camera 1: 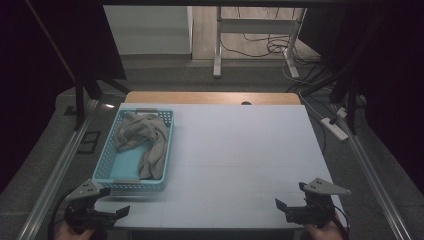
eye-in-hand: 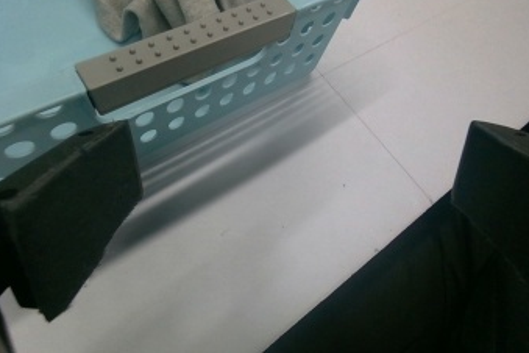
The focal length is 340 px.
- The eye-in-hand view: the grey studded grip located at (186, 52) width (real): 0.6 inches
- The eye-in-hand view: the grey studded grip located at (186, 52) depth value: 4.3 inches
